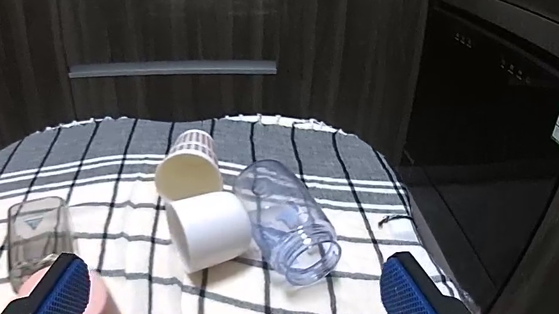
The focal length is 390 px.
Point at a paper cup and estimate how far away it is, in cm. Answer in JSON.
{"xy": [188, 172], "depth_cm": 42.3}
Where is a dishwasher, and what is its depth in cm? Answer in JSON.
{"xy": [507, 77], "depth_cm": 60.4}
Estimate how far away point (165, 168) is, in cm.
41.9
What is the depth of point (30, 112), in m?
1.121
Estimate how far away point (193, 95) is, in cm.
109.7
